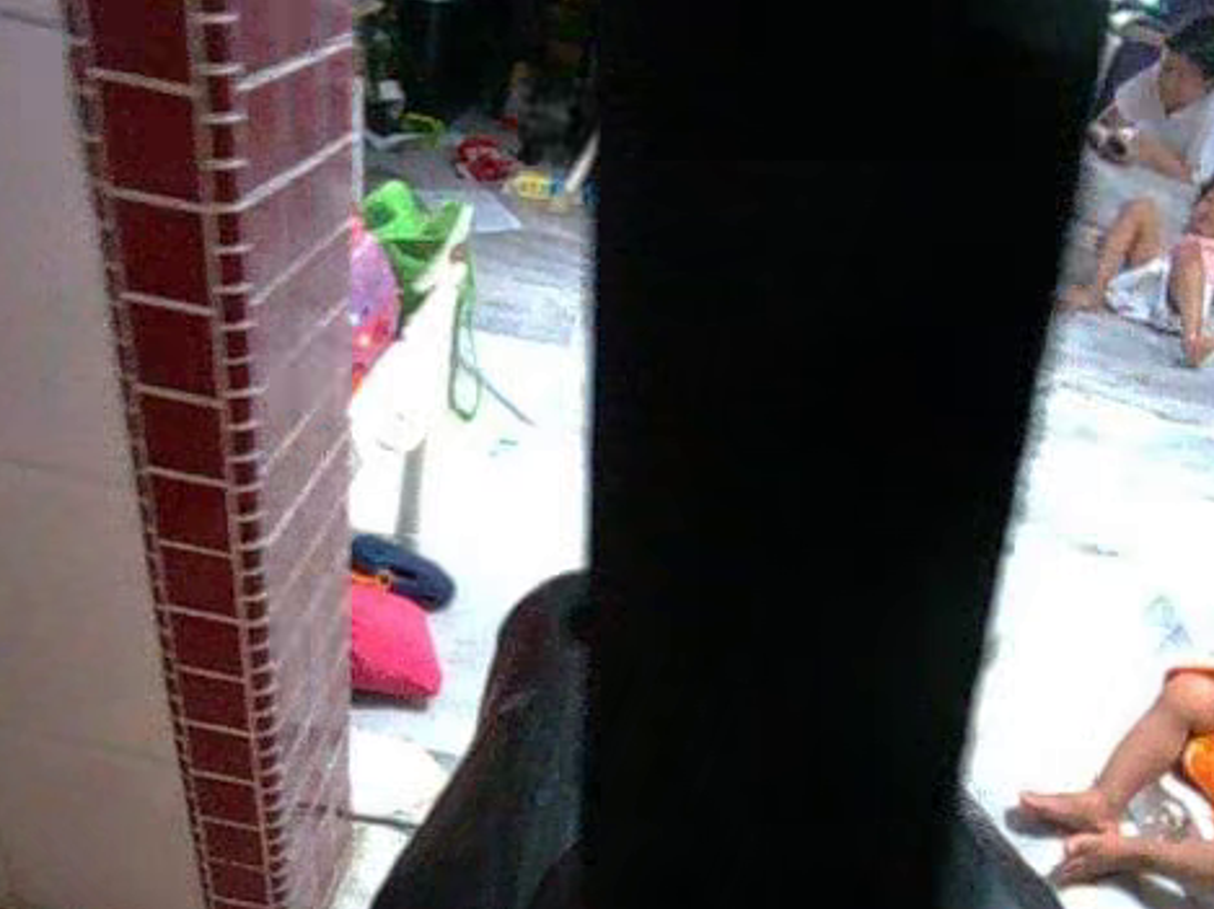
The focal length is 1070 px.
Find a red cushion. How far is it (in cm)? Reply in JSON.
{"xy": [389, 653], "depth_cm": 112.8}
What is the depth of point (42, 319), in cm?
50.7
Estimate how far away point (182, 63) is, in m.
0.425
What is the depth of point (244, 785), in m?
0.719
